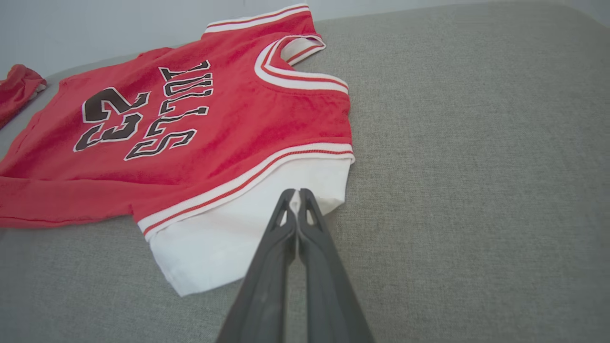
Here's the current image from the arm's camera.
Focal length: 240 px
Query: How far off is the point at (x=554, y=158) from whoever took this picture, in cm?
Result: 14.9cm
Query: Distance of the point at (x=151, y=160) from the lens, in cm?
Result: 20.0cm
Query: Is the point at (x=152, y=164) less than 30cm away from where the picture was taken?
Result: yes
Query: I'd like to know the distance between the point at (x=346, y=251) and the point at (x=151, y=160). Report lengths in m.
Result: 0.178m
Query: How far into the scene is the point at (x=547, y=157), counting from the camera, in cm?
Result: 15.0cm
